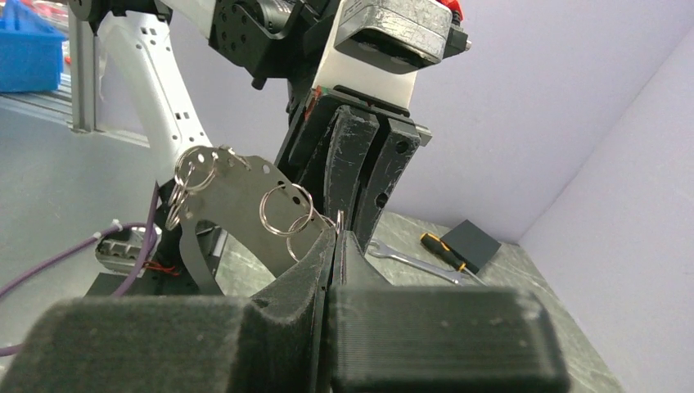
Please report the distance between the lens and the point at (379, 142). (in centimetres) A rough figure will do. 19
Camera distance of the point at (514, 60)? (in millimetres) 667
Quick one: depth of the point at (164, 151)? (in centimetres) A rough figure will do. 40
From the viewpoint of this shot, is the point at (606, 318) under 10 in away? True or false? false
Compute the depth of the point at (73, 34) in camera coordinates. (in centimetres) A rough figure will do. 56
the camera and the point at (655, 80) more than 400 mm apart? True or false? true
